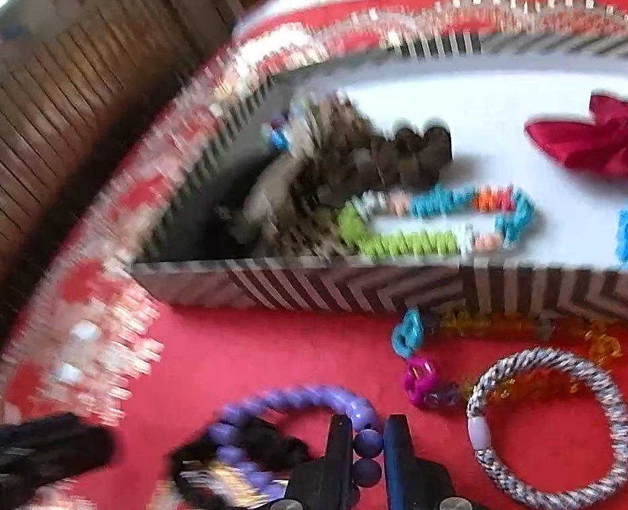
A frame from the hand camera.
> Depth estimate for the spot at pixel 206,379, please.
Around 195 mm.
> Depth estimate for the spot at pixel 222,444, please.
Around 158 mm.
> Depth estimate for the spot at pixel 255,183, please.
Around 230 mm.
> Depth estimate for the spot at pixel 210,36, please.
Around 701 mm.
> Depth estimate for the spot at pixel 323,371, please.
Around 171 mm.
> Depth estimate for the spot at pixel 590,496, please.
Around 92 mm.
